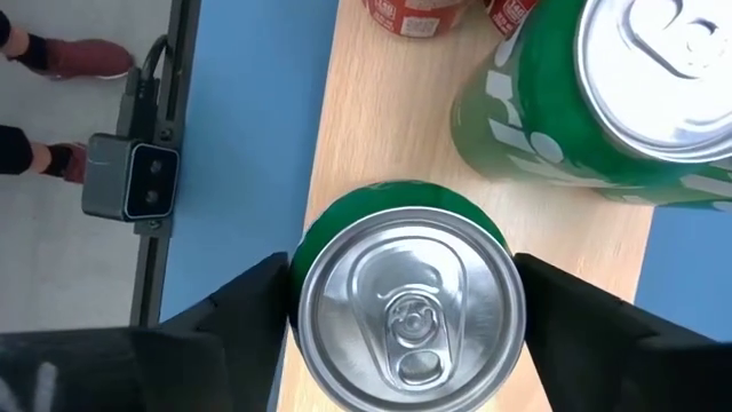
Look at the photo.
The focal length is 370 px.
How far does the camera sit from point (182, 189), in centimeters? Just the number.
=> 24.6
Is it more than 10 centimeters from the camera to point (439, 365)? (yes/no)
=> no
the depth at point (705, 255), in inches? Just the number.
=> 10.0
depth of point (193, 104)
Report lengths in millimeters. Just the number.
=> 242
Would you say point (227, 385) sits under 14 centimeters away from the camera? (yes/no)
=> yes
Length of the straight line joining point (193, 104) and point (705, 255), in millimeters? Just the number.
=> 363
